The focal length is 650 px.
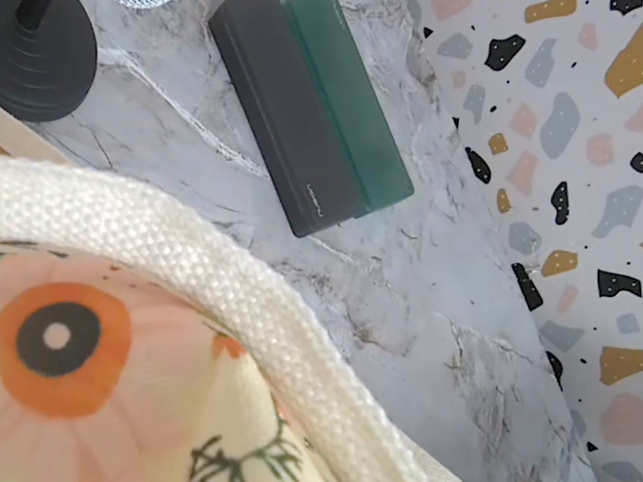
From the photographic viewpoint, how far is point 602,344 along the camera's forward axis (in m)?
0.825

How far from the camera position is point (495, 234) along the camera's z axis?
80.1 cm

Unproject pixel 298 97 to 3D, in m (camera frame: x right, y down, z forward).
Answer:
(-0.027, -0.110, 0.585)

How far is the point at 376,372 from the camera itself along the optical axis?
1.928ft

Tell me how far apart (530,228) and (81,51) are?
0.568 m

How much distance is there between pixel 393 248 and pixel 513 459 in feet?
0.771

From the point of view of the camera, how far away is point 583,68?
784 mm

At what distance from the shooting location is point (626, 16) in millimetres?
758

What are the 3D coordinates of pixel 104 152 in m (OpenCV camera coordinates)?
(-0.158, -0.059, 0.458)

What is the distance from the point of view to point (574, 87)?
2.598 ft

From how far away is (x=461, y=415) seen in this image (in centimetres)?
65.2

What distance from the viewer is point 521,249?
33.52 inches

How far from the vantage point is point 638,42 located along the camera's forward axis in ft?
2.479

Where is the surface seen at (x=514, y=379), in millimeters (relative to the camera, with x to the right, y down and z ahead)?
(193, 142, 736)

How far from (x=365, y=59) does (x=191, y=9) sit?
21.7cm
